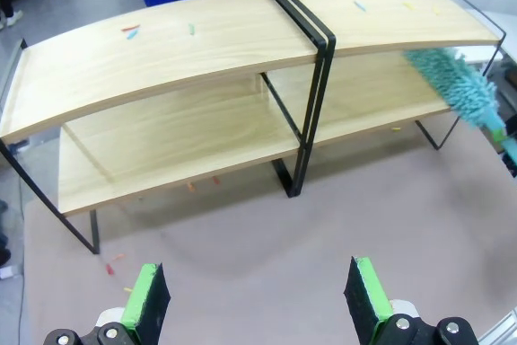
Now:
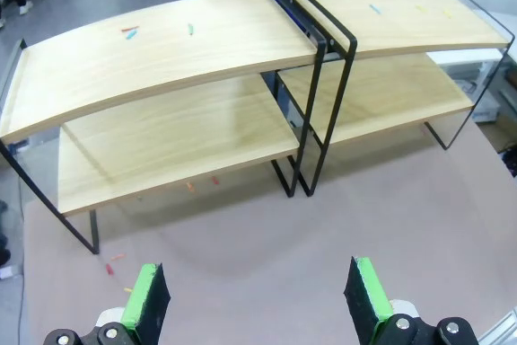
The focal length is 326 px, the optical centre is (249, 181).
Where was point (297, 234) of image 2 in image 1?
[297, 234]
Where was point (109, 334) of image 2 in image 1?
on the gripper
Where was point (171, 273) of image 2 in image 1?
[171, 273]
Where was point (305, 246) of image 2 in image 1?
[305, 246]
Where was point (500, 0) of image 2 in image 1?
[500, 0]
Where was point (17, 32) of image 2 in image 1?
[17, 33]
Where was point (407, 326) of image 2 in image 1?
on the gripper
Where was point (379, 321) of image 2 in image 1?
on the gripper
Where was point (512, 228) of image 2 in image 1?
[511, 228]
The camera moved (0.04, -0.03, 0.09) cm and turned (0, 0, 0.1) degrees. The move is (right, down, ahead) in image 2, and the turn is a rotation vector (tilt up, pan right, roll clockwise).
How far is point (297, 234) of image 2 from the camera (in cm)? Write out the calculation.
Same point in image 1: (297, 234)
Lens distortion: small
Without the rotation = (297, 234) rotated by (0, 0, -0.1) degrees = (297, 234)
Shift in x = 297 - 297 = 0 px, too small to triangulate
Estimated depth: about 60.7 cm
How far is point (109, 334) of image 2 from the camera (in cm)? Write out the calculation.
Same point in image 1: it moves with the camera, so can't triangulate
Estimated depth: about 8.9 cm
